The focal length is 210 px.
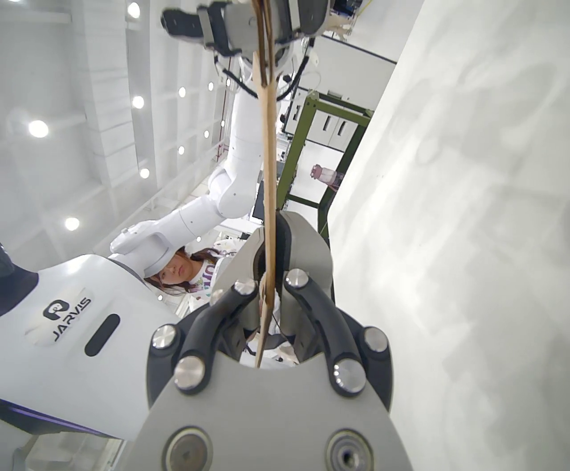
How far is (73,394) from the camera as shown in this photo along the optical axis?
0.268 m

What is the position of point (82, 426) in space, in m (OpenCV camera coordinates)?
(-0.304, 0.307, 0.275)

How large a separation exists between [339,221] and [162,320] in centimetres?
47.1

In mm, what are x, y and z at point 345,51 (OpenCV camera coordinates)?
(382, -1035, 1212)

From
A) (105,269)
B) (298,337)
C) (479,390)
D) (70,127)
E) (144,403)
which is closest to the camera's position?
(298,337)

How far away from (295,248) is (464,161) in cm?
23.6

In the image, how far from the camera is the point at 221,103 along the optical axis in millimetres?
6299

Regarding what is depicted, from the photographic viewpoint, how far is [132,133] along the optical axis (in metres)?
4.309

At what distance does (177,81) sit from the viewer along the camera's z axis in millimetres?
4587

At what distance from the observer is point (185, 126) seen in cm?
541.0

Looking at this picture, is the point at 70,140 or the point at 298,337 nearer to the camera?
the point at 298,337

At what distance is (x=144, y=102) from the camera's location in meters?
4.236

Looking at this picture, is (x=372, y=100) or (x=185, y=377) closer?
(x=185, y=377)

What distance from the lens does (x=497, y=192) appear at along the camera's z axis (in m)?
0.173

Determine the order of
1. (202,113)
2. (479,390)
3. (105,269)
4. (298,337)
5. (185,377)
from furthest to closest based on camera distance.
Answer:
(202,113) > (105,269) > (479,390) > (298,337) > (185,377)

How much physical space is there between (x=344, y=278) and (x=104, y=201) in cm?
537.2

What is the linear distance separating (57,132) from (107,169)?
3.304ft

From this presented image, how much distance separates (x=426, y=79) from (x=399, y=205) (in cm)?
20.7

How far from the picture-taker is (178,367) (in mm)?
56

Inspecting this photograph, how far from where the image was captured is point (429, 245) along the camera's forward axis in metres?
0.239

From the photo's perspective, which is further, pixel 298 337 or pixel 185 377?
pixel 298 337

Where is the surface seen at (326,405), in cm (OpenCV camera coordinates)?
(1.1, 4.6, 5.1)

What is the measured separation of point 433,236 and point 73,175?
5.298 metres
